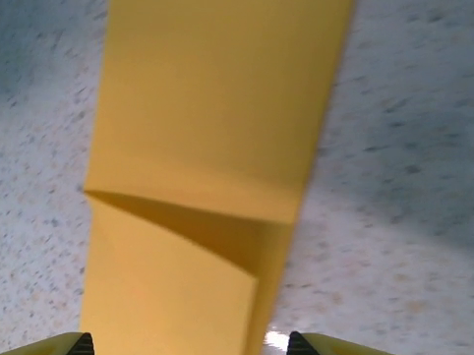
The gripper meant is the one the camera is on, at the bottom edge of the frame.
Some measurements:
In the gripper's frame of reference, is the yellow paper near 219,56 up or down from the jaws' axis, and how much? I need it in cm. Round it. Up 6 cm.
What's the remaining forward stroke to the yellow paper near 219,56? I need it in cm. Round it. ~9 cm.
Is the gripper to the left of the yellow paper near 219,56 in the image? Yes.
